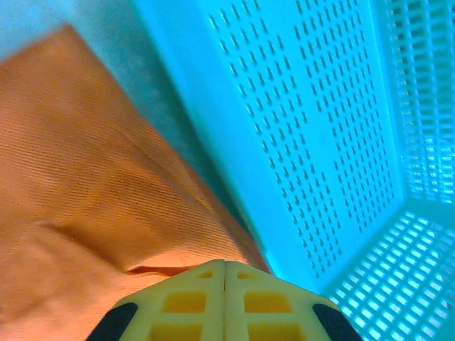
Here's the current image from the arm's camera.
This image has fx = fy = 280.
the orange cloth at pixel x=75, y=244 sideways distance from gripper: 0.086 metres left.
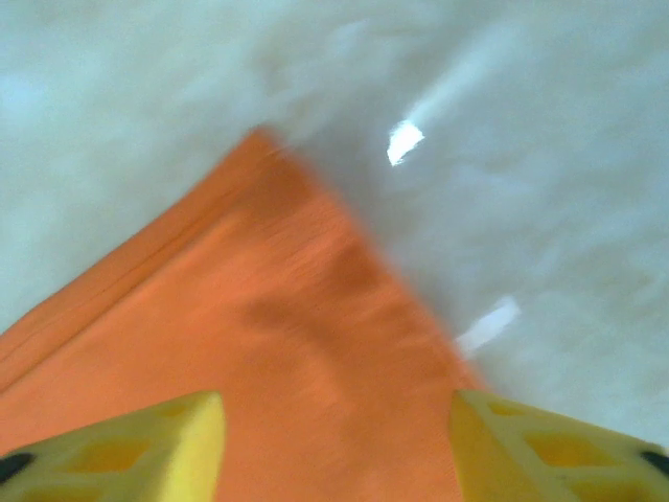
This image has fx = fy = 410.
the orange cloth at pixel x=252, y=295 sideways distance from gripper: 0.032 metres left.
